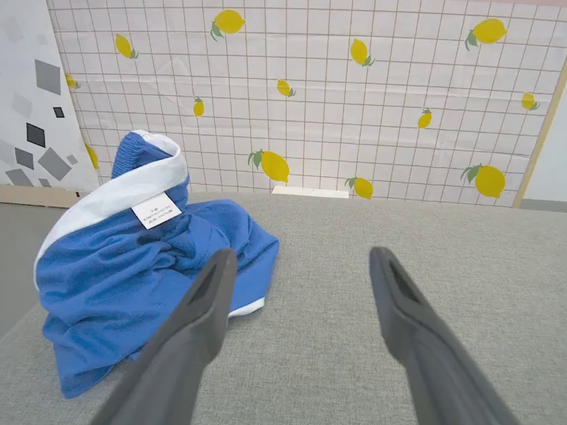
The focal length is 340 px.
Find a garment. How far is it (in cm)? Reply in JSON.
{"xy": [137, 274], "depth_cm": 23.2}
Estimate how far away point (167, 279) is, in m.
0.25
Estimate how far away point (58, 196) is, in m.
1.13
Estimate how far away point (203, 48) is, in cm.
81.7
